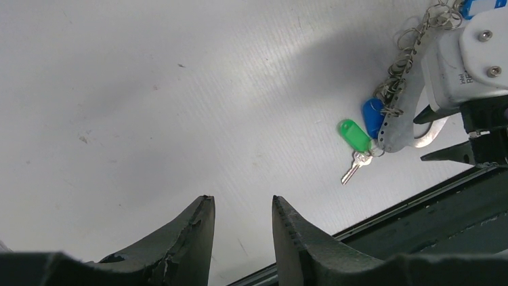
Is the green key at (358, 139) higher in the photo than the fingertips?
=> Yes.
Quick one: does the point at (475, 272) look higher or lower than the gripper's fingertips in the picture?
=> In the picture, the point at (475, 272) appears lower than the gripper's fingertips.
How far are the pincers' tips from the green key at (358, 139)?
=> About 23.8 cm from the green key at (358, 139).
